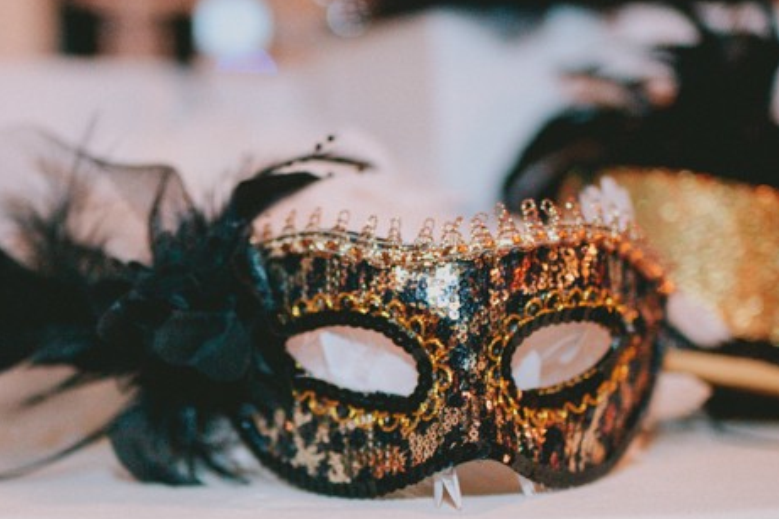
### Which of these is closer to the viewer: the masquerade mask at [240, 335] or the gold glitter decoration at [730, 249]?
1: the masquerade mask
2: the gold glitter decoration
1

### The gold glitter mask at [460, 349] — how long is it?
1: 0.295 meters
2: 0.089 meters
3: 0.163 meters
3

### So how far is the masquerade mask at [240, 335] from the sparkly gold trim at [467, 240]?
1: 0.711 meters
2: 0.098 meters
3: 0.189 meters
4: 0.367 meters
2

